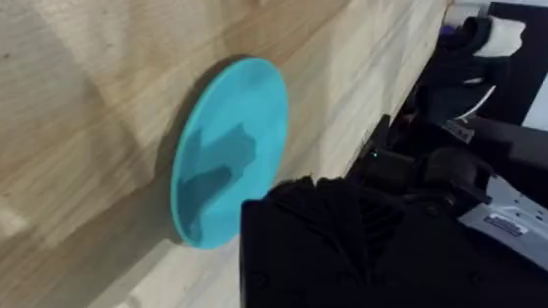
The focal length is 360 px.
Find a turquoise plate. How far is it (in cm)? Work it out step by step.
Position in the image: (230, 150)
Opposite edges: (197, 247), (260, 59)
Size in the image = √((260 - 197)² + (247 - 59)²) = 198 px
Actual size ≈ 11.0 cm
Distance from the camera = focal length · actual size / size in the image = 360 · 11.0 / 198 = 20.0 cm
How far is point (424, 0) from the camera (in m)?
0.570
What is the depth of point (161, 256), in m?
0.192
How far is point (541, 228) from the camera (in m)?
0.429
